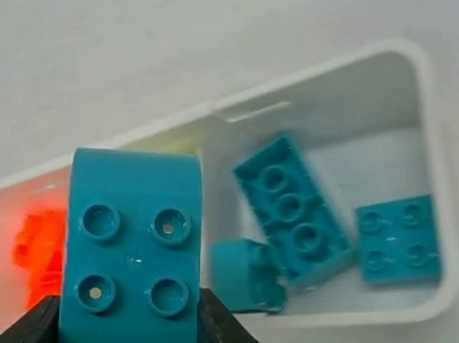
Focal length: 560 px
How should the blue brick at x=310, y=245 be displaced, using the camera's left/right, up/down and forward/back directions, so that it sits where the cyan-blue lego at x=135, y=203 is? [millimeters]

left 72, up 13, back 106

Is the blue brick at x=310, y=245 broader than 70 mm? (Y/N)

N.

